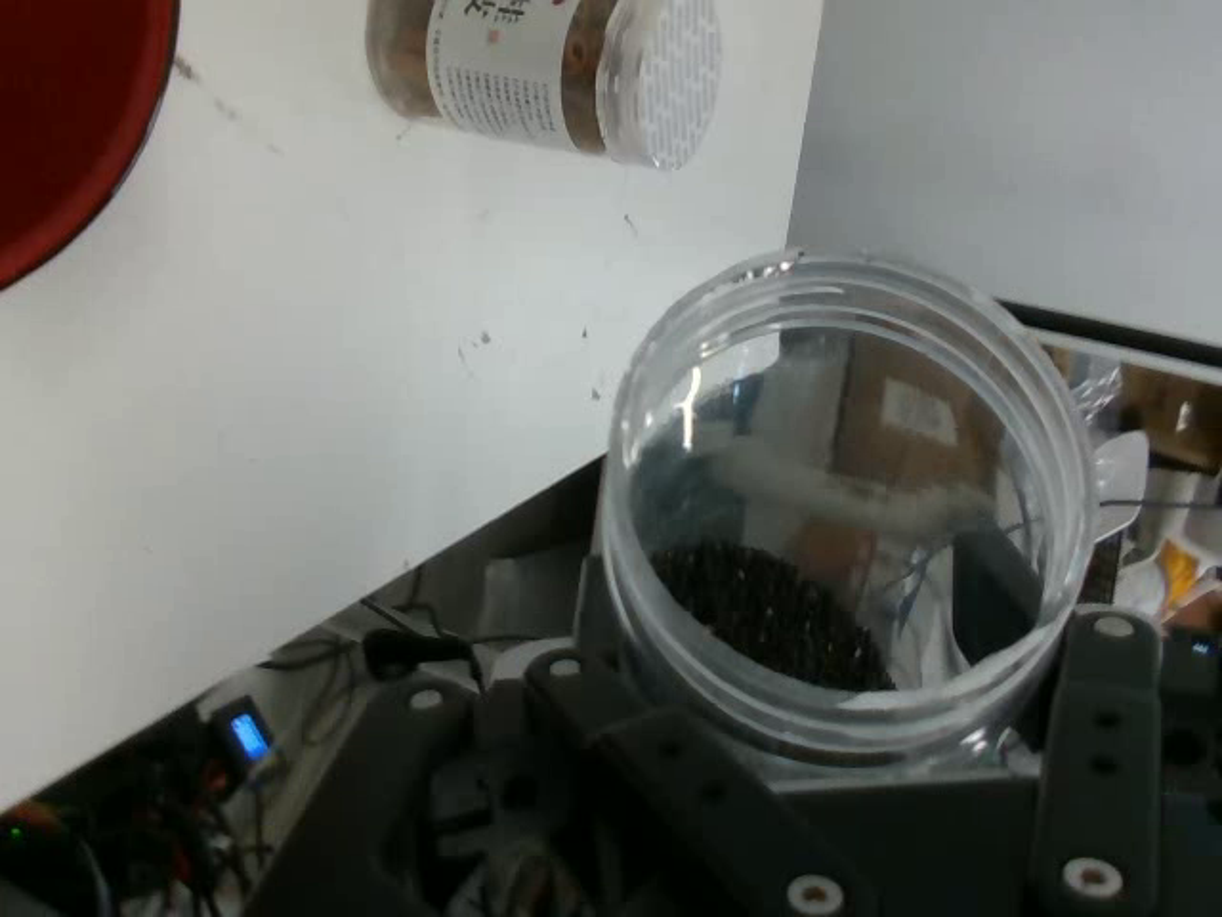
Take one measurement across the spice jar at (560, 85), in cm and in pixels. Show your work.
True size ~ 13.0 cm
Edges: (377, 85), (716, 85)
Size in pixels = 716 - 377 = 339 px
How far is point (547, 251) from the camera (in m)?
0.59
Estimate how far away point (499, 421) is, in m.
0.59
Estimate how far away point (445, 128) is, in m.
0.49
